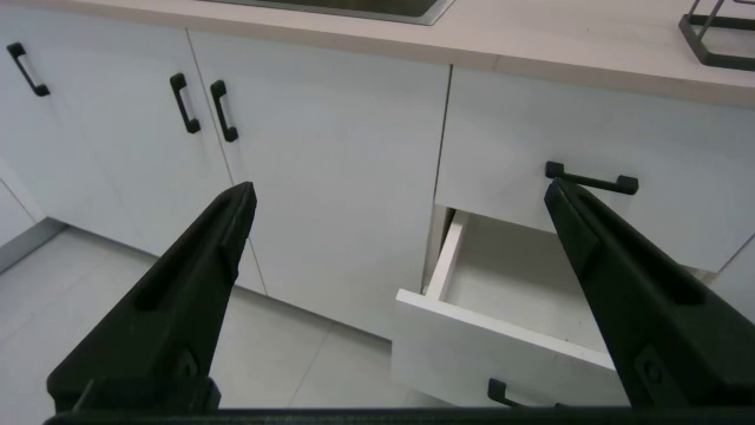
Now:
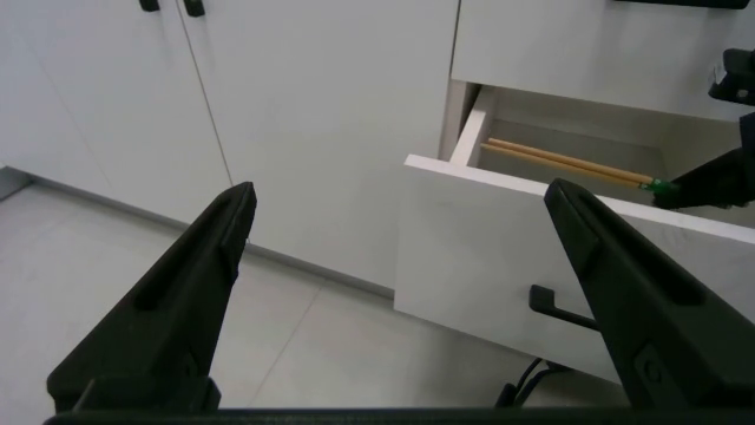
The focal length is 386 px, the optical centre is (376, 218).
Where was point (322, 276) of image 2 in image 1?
[328, 321]
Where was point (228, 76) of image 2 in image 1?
[255, 179]
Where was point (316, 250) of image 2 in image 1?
[324, 307]
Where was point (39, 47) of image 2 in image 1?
[92, 139]
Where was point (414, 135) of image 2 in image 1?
[407, 237]
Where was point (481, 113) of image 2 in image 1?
[458, 227]
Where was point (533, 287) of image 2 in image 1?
[491, 380]
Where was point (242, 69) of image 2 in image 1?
[267, 176]
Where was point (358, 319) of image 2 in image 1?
[359, 361]
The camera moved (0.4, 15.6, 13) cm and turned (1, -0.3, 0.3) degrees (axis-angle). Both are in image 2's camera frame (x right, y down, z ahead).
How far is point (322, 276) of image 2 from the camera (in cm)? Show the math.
In image 1: (328, 321)
Lens distortion: small
Corrected for the turn = (328, 321) rotated by (-1, 0.3, -0.3) degrees = (330, 328)
Shift in y = 328 - 276 = 52 px
Pixels from centre = 328 - 218 = 110 px
Depth = (focal length * move down - pixels from centre * move ahead) / shift = (386 * 15.6 - 110 * 13) / 52 = (6021.6 - 1430) / 52 = 4591.6 / 52 = 88.3 cm
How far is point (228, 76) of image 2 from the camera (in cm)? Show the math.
In image 1: (255, 179)
Lens distortion: small
Corrected for the turn = (255, 179) rotated by (-1, 0.3, -0.3) degrees = (257, 186)
Shift in y = 186 - 76 = 110 px
Pixels from centre = 186 - 218 = -32 px
Depth = (focal length * move down - pixels from centre * move ahead) / shift = (386 * 15.6 - (-32) * 13) / 110 = (6021.6 - (-416)) / 110 = 6437.6 / 110 = 58.5 cm
